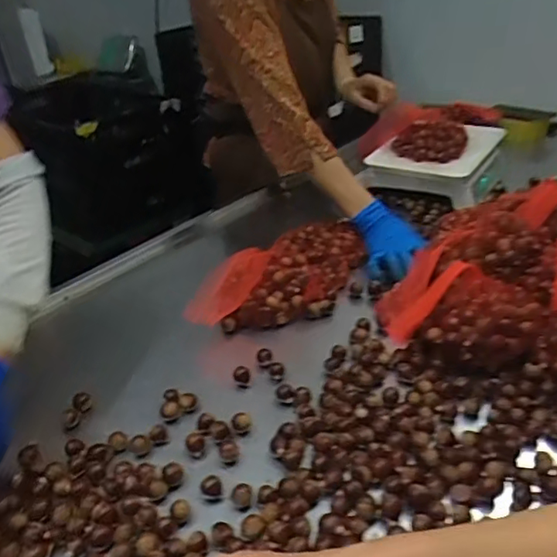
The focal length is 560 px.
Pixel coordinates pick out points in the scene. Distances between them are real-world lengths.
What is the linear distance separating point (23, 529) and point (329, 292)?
0.540 m

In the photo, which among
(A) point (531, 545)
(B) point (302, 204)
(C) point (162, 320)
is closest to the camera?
(A) point (531, 545)

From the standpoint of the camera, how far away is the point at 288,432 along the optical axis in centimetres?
64.2

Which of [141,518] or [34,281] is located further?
[34,281]

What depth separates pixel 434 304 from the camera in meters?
0.755

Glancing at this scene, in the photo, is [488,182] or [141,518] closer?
[141,518]

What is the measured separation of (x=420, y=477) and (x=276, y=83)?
0.626m

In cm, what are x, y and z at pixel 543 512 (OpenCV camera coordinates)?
(16.7, 14.7, 35.5)

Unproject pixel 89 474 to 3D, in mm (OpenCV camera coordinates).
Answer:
(-206, 213, 613)

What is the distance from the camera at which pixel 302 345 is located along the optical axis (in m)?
0.855

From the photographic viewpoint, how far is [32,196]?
668mm

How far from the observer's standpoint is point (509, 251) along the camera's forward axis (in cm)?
79.2

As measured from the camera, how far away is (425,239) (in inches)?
38.86

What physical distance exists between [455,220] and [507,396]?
36.8cm

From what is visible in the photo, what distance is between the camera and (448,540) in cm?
34.5

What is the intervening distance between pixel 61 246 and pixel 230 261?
1.049 meters

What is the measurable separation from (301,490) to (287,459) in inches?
1.89

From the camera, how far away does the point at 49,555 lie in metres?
0.541

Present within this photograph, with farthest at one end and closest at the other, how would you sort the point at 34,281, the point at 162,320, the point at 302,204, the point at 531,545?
the point at 302,204
the point at 162,320
the point at 34,281
the point at 531,545

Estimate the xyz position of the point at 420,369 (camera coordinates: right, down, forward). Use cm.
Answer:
(18.4, 11.8, 73.0)

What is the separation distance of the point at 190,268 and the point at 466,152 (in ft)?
2.122

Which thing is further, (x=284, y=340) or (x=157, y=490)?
(x=284, y=340)

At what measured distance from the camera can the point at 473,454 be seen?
59.9 centimetres
